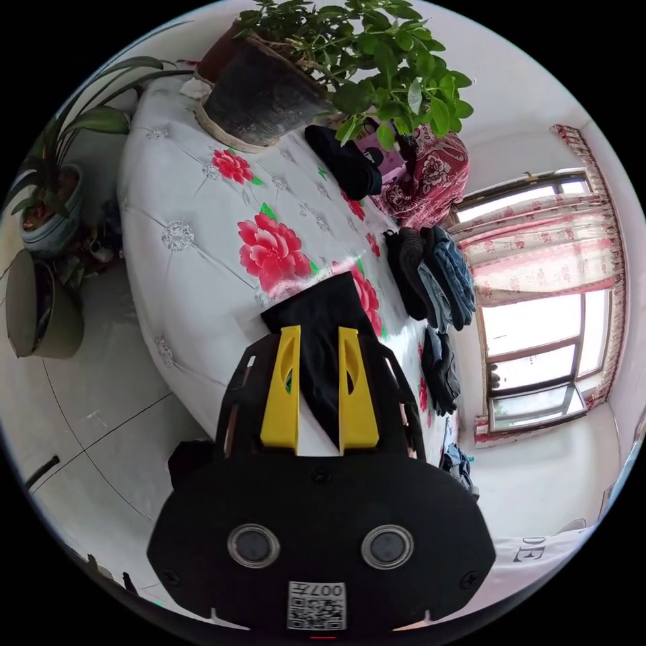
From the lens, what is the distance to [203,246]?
189 millimetres

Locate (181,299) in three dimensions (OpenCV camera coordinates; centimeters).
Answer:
(-15.6, -2.9, 16.7)

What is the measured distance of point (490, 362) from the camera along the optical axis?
2.119 meters

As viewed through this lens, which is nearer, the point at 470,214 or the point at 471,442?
the point at 470,214

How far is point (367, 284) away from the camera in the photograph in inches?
20.06

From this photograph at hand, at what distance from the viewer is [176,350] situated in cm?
16.1

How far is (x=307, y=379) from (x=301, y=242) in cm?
24.9

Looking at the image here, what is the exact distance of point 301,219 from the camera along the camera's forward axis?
35.3 cm

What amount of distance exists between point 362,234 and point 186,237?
52.6 cm

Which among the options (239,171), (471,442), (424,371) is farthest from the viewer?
(471,442)

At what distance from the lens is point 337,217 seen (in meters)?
0.469

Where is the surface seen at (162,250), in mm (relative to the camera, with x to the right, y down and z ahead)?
(-182, -85, 153)

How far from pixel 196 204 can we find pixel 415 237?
28.82 inches

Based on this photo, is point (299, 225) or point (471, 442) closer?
point (299, 225)

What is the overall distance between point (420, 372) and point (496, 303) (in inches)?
81.31

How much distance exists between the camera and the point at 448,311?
2.230 ft

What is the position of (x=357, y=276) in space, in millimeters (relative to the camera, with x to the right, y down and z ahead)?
(80, -130, 476)

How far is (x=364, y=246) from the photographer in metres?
0.560

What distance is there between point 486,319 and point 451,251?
214.6 centimetres

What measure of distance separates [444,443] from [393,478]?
1.647 metres

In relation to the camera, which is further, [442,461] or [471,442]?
[471,442]

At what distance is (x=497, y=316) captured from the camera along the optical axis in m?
1.932

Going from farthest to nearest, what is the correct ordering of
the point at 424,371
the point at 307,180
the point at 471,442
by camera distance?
the point at 471,442
the point at 424,371
the point at 307,180
